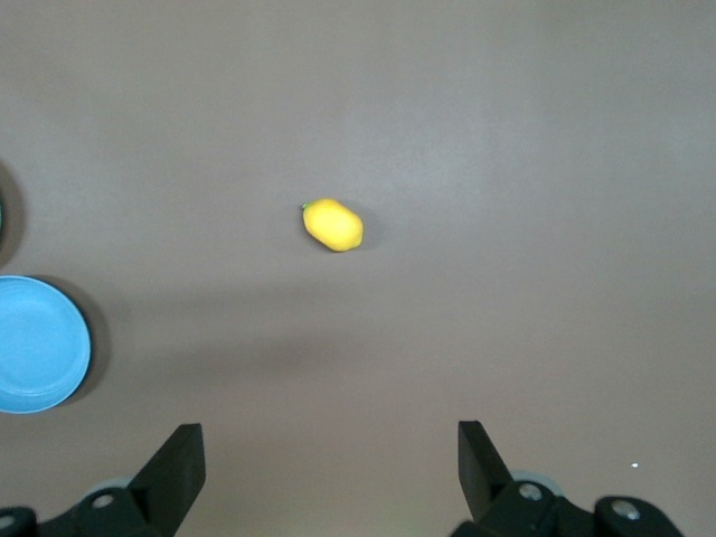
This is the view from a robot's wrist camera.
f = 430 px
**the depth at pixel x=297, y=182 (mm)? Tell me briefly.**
Somewhere near 611 mm.

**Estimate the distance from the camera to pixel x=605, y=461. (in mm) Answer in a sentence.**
It's 672 mm away.

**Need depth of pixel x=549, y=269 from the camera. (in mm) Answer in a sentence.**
It's about 636 mm away.

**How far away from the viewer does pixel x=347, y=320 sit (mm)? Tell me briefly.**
Depth: 635 mm.

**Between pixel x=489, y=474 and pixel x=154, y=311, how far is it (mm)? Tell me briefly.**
Around 608 mm.

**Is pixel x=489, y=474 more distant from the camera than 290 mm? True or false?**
False

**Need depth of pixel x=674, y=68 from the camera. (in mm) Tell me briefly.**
Roughly 609 mm from the viewpoint.

